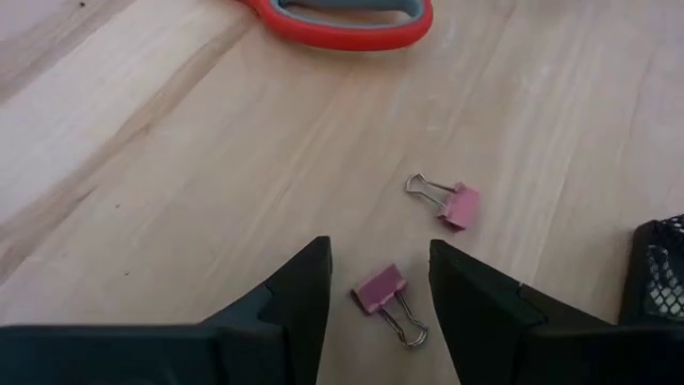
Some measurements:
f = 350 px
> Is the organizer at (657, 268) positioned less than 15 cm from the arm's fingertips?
Yep.
